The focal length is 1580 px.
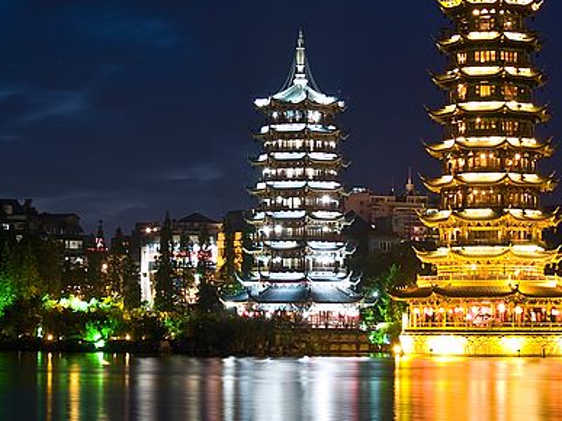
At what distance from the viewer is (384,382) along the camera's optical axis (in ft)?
250

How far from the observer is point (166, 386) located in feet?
232

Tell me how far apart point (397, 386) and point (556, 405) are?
1286 centimetres

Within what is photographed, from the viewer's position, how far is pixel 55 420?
171 ft

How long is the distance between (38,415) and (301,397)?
13.3 m

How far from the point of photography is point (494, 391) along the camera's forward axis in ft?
231

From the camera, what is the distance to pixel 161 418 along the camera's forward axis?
52.5 metres

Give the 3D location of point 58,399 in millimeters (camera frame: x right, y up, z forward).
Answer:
(-8653, -7384, 61765)

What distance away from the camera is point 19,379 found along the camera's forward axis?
7595cm

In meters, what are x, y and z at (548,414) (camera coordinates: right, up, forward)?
(9.51, -7.26, 56.07)

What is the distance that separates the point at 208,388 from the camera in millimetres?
69625

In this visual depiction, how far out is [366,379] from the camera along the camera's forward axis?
78.7 m

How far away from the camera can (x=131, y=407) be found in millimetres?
57791

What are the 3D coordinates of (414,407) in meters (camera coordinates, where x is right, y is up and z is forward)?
(4.97, -7.31, 58.64)
